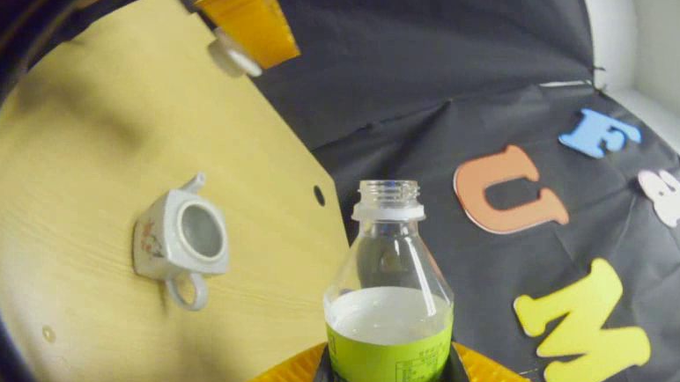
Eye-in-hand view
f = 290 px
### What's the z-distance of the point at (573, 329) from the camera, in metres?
around 0.386 metres

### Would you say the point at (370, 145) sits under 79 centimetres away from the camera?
no

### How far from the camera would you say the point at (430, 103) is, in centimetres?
around 101.6 centimetres

